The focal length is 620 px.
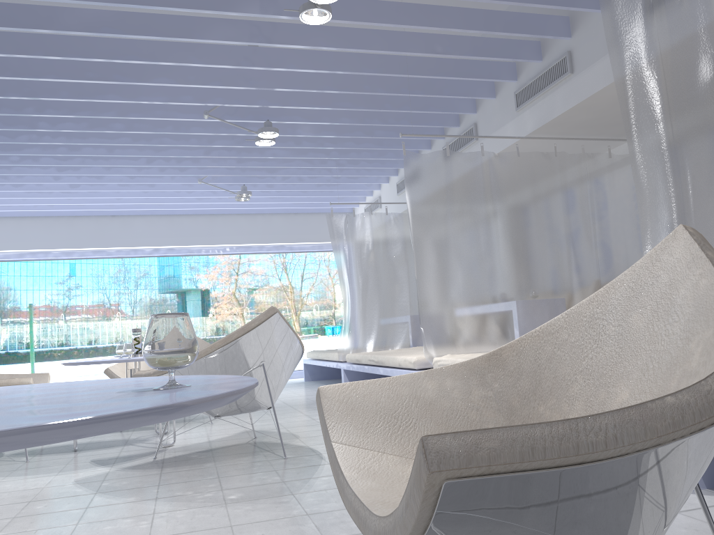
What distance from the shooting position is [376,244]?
6.53m

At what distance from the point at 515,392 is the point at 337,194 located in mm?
7084

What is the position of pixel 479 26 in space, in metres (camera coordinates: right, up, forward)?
(0.78, 1.54, 3.95)

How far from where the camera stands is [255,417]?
15.7ft

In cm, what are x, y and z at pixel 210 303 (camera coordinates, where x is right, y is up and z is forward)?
(-249, -61, 1051)

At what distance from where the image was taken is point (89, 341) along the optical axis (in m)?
9.93

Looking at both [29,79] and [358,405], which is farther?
[29,79]

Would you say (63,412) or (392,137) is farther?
(392,137)

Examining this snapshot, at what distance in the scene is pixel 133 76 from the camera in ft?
14.3

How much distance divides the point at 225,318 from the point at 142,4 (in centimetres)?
760

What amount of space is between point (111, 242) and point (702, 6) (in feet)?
25.6

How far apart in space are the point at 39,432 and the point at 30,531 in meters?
2.00

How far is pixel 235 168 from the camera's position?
22.8 ft

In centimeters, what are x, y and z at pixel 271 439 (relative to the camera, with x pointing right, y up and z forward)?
(-50, -102, 365)

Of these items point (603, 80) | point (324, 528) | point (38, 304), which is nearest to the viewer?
point (324, 528)

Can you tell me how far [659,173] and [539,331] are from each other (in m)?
1.10

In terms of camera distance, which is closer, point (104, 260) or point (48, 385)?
point (48, 385)

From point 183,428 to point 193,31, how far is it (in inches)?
106

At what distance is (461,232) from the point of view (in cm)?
443

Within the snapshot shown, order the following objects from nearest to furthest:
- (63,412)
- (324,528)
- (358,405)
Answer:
1. (63,412)
2. (358,405)
3. (324,528)

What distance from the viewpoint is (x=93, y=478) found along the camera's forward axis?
2.90 metres

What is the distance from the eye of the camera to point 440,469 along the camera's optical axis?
65 cm

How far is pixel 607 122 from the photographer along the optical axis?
4539 millimetres
